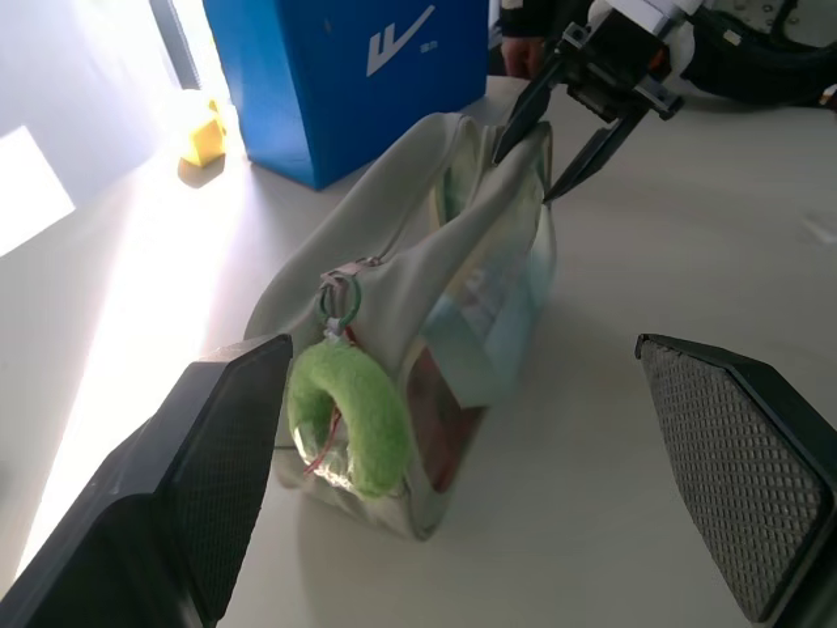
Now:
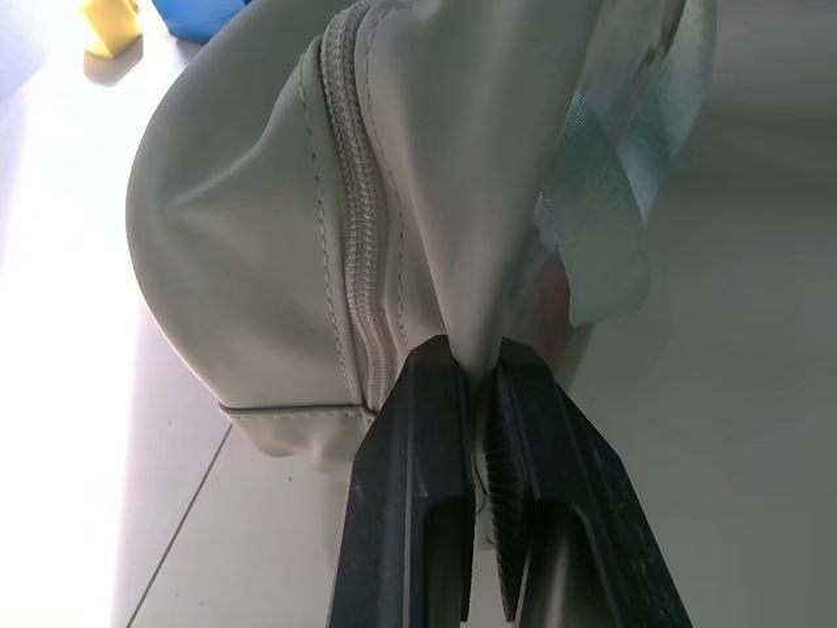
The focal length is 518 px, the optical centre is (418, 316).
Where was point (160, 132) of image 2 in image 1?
[275, 280]
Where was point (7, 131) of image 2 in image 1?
[112, 208]
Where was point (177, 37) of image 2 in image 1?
[252, 161]
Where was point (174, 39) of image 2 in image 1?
[249, 163]
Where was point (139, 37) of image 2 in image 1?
[223, 155]
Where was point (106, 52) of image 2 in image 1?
[198, 163]
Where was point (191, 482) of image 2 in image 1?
hidden
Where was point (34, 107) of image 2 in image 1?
[135, 194]
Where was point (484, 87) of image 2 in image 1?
[420, 297]
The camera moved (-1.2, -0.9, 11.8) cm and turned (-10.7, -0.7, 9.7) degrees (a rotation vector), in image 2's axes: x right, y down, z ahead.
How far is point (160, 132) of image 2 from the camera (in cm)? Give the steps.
In image 1: (275, 280)
Lens distortion: small
Without the rotation = (275, 280) rotated by (10.7, 0.7, -9.7) degrees = (266, 206)
Shift in x = 266 − 160 = 106 px
Pixels from centre = 266 − 418 = -152 px
Depth = (focal length × move right − pixels from centre × move ahead) ÷ shift = (518 × (-1.2) − (-152) × 11.8) ÷ 106 = (-621.6 − (-1793.6)) ÷ 106 = 1172 ÷ 106 = 11.1 cm
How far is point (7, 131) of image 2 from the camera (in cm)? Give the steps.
In image 1: (112, 208)
Lens distortion: too large to triangulate
Estimated depth ≈ 43.4 cm
